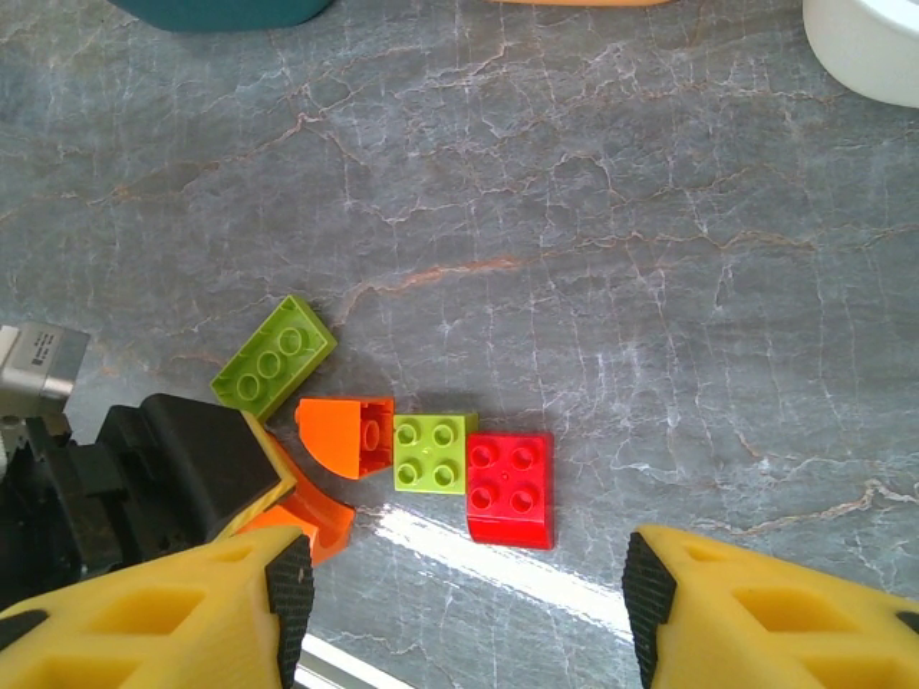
Query: To drag the white tub @ x=863, y=39 toward the middle of the image, which side of it do you hold, right or left?
A) right
B) left
Result: B
Query: In the camera's view, which way, right or left, should the lime green lego @ x=292, y=343 be pushed to move it toward the gripper?
A) left
B) right
Result: B
Query: If the camera swivels sideways, in which direction, right or left, does the lime green lego @ x=292, y=343 get centred before it is lost?
A) left
B) right
Result: A
